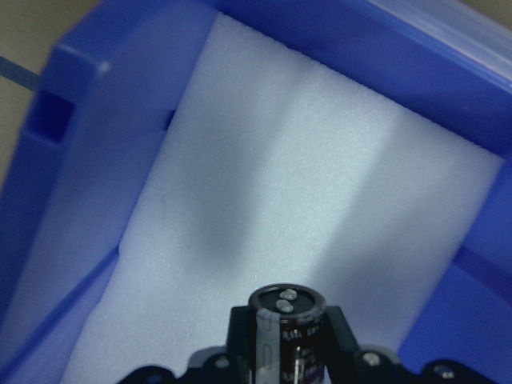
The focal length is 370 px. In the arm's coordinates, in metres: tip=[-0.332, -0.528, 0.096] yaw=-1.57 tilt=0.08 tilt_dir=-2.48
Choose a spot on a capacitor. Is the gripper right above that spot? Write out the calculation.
Capacitor: pixel (286, 311)
Spot straight below the gripper: (285, 328)
Gap right in the image ≈ -0.002 m
Gap up in the image ≈ 0.020 m
Image right, in the arm's axes = (cos(yaw), sin(yaw)) = (cos(-1.57), sin(-1.57)) = (0.001, -1.000)
Image up, in the arm's axes = (-sin(yaw), cos(yaw)) = (1.000, 0.001)
Move = gap right · image right + gap up · image up = -0.002 · (0.001, -1.000) + 0.020 · (1.000, 0.001) = (0.020, 0.002) m
Target = tip + move = (-0.332, -0.528) + (0.020, 0.002) = (-0.312, -0.526) m
Distance to move = √(0.020² + 0.002²) = 0.02010 m
Lined up (within 0.02 m)? 0.02010 ≥ 0.02, so no
